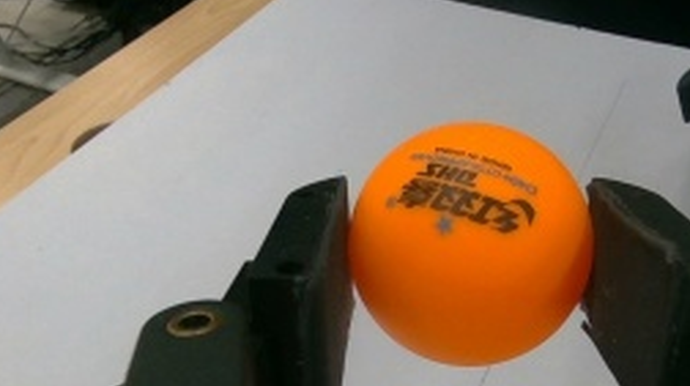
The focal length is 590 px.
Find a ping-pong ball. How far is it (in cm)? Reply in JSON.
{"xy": [472, 217], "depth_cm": 7.8}
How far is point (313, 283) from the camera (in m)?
0.07
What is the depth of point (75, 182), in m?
0.36
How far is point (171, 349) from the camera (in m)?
0.07
